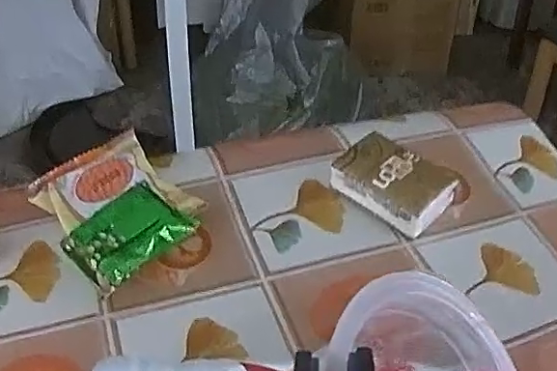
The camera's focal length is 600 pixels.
For it to be horizontally centred in the picture, the green packet would have to travel to the right.
The position of the gold pack at (401, 184), relative to the green packet at (130, 237) in the camera's left/right, up/down and forward/back directions, is 169mm right, 36mm up and 60mm forward.
